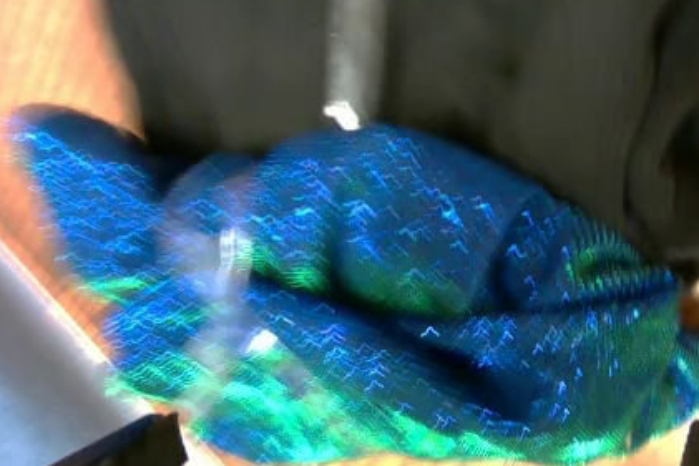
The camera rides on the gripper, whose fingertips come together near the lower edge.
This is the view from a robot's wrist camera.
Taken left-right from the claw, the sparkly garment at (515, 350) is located twenty-five millimetres right.
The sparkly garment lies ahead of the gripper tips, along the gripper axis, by sixty-four millimetres.
